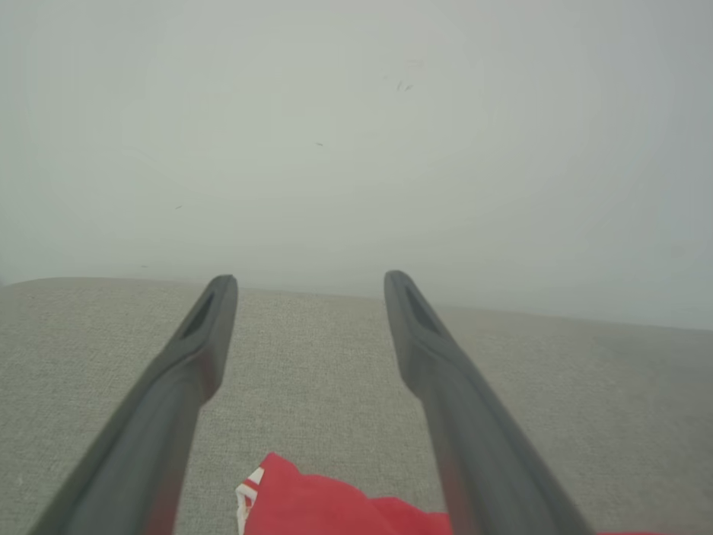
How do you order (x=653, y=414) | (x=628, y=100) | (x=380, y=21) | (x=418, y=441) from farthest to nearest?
(x=628, y=100), (x=380, y=21), (x=653, y=414), (x=418, y=441)

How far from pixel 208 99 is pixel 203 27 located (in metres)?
0.089

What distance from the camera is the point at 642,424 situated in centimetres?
33.8

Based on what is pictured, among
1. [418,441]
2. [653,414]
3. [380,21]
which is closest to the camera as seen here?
[418,441]

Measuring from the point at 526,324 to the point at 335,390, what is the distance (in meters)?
0.283

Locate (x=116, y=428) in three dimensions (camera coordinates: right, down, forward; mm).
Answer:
(-39, 27, 58)

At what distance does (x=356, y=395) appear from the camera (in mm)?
317

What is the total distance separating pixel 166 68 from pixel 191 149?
0.364ft

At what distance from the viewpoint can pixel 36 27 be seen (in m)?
0.440

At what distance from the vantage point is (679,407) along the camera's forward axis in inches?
14.45

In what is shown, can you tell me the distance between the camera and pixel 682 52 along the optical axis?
538 mm

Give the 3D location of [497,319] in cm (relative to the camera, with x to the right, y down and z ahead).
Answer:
(17.6, 6.5, 48.6)

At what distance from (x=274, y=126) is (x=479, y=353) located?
1.327 feet

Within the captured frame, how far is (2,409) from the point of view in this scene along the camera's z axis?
0.816 ft

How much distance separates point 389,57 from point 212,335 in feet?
1.729

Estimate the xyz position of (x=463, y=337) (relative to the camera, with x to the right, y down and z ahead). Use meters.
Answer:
(0.118, 0.077, 0.427)

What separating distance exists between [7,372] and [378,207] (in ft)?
1.594

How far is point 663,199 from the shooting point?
63.8 centimetres

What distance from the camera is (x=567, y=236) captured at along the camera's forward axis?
65.2 centimetres

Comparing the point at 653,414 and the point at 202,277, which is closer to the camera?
the point at 653,414

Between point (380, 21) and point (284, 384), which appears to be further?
point (380, 21)

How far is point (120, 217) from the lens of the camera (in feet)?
1.870

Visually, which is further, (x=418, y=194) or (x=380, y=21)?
(x=418, y=194)
